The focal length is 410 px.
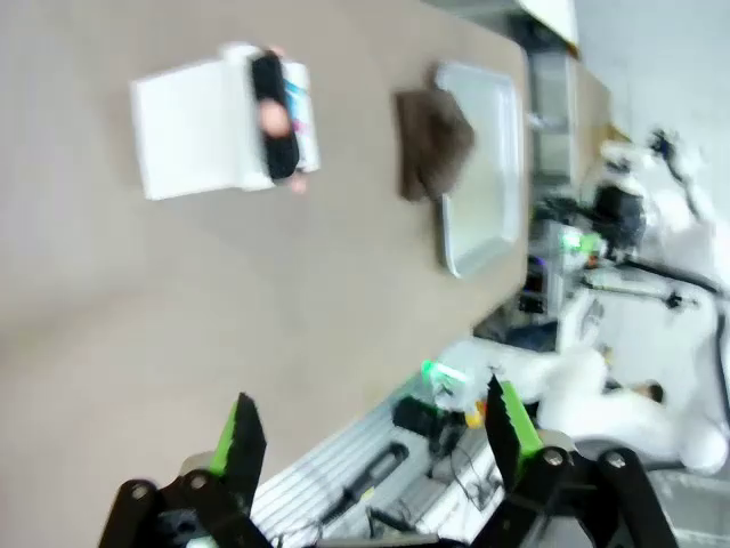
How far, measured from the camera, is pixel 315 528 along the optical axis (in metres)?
0.750

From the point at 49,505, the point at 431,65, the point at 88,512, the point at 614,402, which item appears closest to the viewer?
the point at 49,505

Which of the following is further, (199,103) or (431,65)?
(431,65)

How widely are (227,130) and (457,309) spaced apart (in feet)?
1.856

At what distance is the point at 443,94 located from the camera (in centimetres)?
54.1

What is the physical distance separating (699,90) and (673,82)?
0.244 meters

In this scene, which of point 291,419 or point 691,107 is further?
point 691,107

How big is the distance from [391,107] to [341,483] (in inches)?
27.96

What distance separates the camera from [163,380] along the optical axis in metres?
0.342

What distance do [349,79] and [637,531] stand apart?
500mm

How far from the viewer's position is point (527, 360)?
898 mm

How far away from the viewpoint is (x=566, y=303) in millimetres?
2070

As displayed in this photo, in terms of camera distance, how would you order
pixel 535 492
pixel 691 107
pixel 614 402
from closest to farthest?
pixel 535 492
pixel 614 402
pixel 691 107

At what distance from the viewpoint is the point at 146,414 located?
0.331m

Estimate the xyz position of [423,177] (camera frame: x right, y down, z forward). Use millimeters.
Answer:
(70, -162, 547)

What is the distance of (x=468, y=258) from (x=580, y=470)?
0.663m

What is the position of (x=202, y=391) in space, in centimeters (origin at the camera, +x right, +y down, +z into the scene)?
(-16.8, 9.4, 37.6)

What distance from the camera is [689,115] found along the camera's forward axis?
2423mm

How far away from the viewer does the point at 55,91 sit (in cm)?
22.0

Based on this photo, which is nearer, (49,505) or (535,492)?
(535,492)

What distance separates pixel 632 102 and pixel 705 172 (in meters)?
0.858

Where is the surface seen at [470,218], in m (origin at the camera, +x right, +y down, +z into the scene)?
(0.179, -0.142, 0.733)

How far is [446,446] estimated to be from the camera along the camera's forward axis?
1.092 meters
